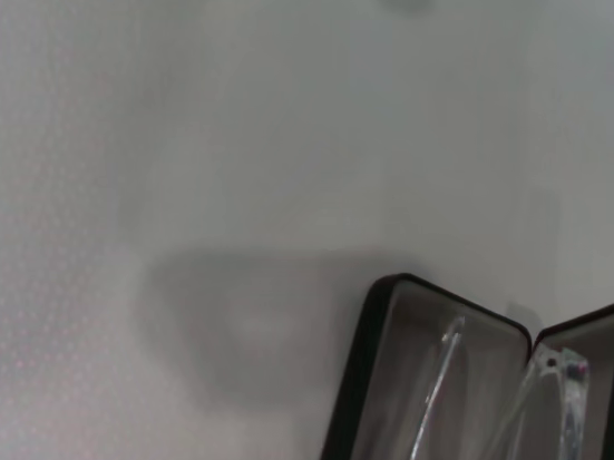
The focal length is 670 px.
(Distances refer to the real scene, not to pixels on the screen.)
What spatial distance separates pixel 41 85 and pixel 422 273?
5.93 inches

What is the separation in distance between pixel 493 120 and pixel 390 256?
0.084 meters

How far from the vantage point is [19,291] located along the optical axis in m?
0.195

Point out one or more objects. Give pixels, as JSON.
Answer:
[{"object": "clear glasses", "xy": [544, 394]}, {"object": "black glasses case", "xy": [379, 372]}]

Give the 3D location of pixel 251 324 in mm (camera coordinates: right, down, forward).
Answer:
(-19, 32, 227)

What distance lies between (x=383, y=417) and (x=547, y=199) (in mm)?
131

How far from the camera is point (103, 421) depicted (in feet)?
0.664

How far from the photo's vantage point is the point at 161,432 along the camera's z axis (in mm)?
210

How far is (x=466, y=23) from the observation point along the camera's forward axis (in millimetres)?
292

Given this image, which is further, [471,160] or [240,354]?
[471,160]

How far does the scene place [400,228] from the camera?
262mm

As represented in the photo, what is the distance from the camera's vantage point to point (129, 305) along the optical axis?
0.209m

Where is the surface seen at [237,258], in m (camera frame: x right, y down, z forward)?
(-0.023, 0.010, 0.227)

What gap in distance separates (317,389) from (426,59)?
0.141 m

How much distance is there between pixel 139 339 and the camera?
8.24 inches

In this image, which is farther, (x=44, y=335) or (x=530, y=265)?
(x=530, y=265)

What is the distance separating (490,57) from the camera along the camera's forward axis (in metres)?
0.297
